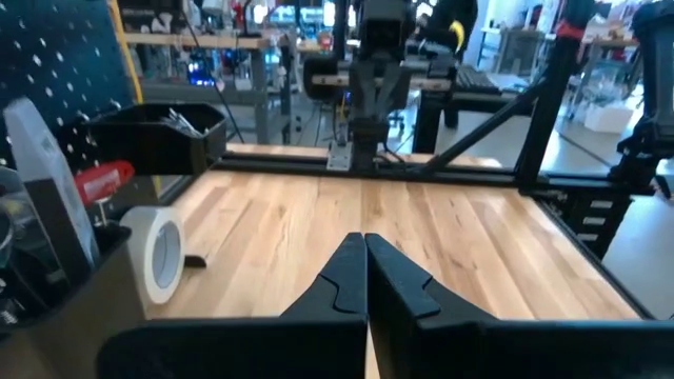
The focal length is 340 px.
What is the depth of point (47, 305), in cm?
22.1
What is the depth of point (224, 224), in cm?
59.3
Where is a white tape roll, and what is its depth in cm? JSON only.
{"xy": [153, 221], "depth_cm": 37.7}
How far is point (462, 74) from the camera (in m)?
1.361
